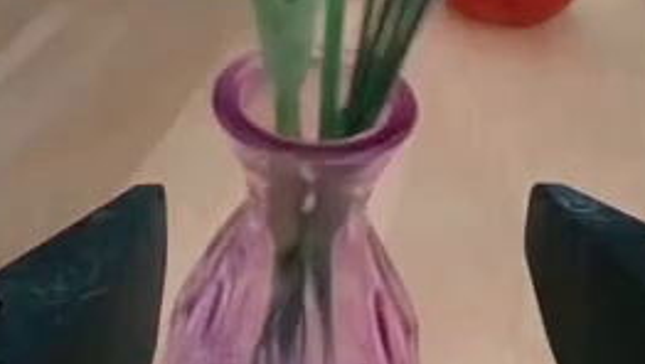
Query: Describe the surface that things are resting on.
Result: Things are resting on a pale, beige surface.
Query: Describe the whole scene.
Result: A translucent pinkish-purple vase holding several green stems stands in the middle of the view, between two dark gripper fingers. Part of a rounded red object shows at the top edge, and the surface behind is pale beige.
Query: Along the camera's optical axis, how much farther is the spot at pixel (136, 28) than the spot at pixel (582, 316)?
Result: The spot at pixel (136, 28) sits 28.1 cm further back.
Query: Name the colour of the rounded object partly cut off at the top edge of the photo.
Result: The rounded object at the top edge is red.
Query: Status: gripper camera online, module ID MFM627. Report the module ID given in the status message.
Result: The module ID is MFM627.
